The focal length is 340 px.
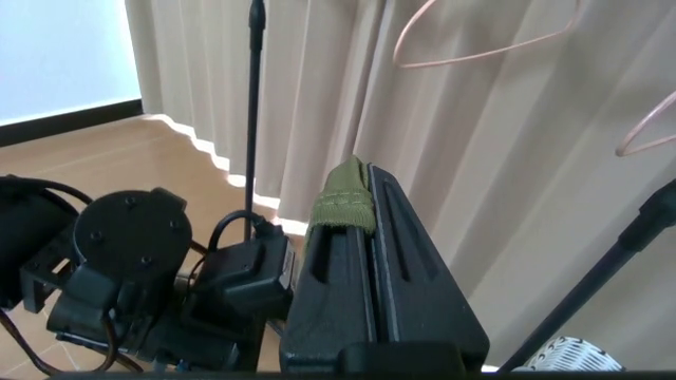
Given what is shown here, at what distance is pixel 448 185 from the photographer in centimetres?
85.1

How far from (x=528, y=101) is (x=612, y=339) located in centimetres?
58.5

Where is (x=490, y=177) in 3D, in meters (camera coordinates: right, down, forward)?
(0.349, -0.034, 0.785)

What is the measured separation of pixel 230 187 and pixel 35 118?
105.6cm

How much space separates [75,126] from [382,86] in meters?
1.642

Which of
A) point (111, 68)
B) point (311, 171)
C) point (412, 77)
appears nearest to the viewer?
point (412, 77)

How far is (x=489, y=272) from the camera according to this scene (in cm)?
89.4

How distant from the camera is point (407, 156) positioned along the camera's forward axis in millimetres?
890

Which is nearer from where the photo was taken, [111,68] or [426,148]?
[426,148]

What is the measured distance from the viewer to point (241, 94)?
1160 mm

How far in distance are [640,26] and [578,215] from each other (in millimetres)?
353

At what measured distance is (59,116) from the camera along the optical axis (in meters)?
1.618

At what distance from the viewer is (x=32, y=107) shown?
5.272 feet

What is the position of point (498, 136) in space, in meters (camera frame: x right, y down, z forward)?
(0.345, -0.121, 0.739)

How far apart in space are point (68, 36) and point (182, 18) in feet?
2.546

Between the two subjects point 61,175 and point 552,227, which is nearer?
point 552,227

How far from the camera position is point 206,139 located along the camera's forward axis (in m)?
1.402

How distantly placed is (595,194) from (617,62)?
24.7 centimetres

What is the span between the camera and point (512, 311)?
0.909m

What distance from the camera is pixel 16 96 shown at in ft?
5.098

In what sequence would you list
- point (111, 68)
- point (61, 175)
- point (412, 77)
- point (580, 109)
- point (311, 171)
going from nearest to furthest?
point (580, 109) → point (412, 77) → point (311, 171) → point (61, 175) → point (111, 68)

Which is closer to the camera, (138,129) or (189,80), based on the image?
(189,80)

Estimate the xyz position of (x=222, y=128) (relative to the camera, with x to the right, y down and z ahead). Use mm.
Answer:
(-427, -240, 1275)
